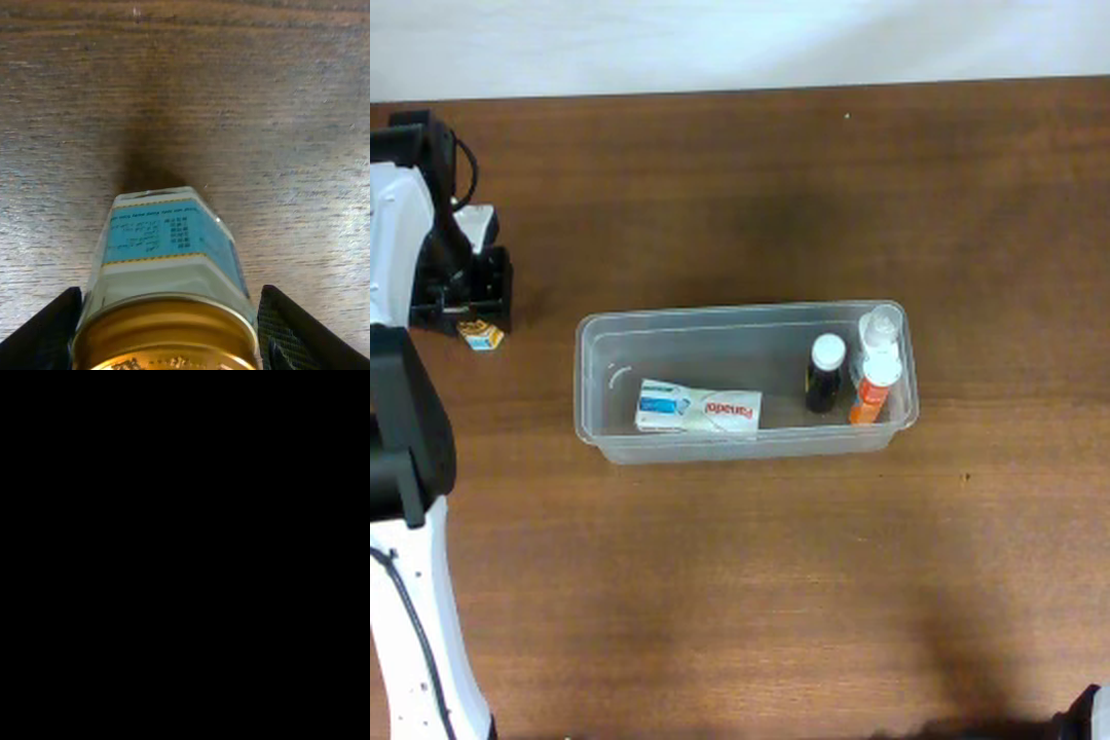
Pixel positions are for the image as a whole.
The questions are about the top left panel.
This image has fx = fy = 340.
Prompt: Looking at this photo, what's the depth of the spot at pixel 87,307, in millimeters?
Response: About 69 mm.

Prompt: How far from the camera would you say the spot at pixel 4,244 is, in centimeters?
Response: About 11.1 cm.

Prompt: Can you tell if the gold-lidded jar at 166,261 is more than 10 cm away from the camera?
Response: No.

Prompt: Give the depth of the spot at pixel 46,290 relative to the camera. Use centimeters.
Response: About 12.3 cm.

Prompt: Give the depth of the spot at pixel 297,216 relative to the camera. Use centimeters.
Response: About 11.2 cm.

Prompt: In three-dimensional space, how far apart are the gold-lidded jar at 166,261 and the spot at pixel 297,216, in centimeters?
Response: About 5.8 cm.

